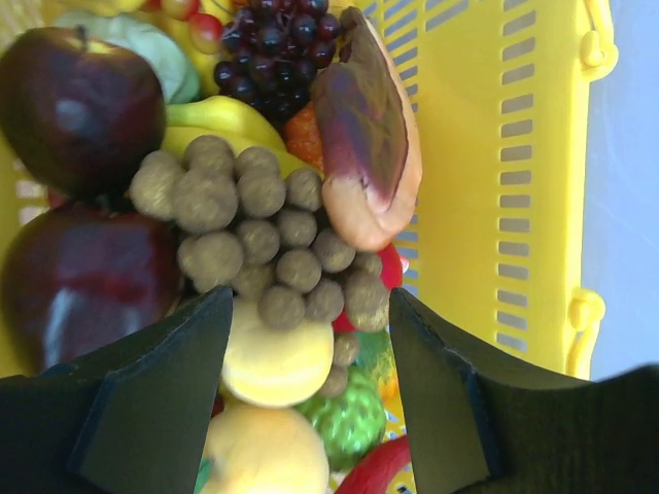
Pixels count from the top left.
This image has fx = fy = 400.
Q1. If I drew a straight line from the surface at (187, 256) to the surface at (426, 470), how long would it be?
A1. roughly 13.0 centimeters

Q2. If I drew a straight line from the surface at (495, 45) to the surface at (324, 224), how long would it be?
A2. roughly 18.1 centimeters

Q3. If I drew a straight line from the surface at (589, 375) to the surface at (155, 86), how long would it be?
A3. roughly 29.9 centimeters

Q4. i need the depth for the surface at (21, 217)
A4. roughly 21.4 centimeters

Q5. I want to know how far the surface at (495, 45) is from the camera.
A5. roughly 26.5 centimeters

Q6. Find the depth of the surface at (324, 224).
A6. roughly 19.6 centimeters

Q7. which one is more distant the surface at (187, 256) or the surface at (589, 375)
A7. the surface at (589, 375)

